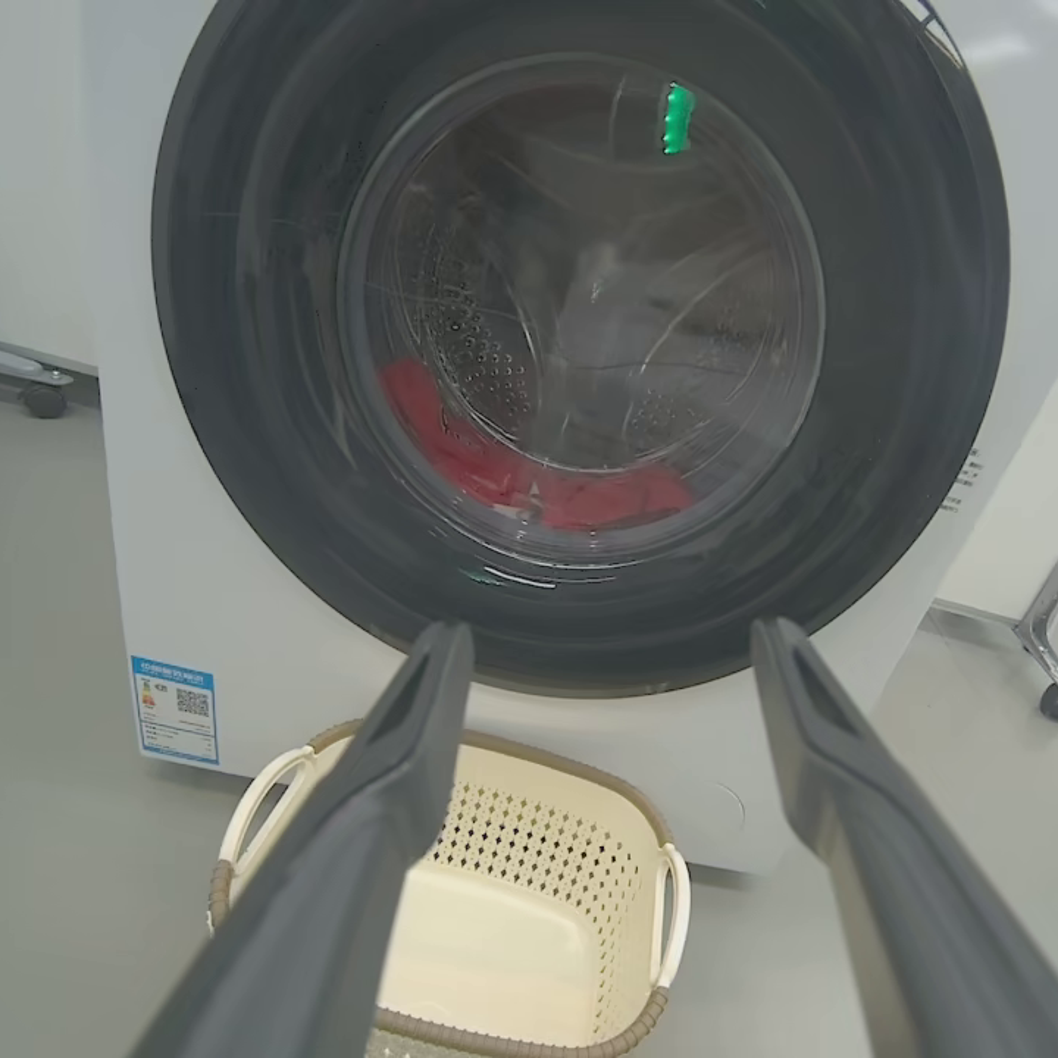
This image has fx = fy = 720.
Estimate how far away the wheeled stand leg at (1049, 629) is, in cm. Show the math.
Physical size ≈ 22.4 cm
Edge pixels: (1049, 717), (1050, 570)
Apparent size = sqrt((1050 - 1049)^2 + (717 - 570)^2) = 147 px
Distance = focal length * physical size / apparent size = 720 * 22.4 / 147 = 109.7 cm
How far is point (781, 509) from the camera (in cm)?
44.5
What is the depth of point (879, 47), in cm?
31.3
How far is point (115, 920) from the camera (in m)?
0.48
